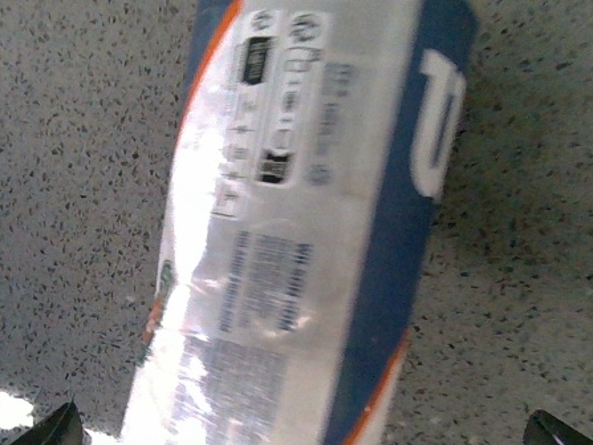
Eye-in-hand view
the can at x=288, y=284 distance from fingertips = 2.6 cm
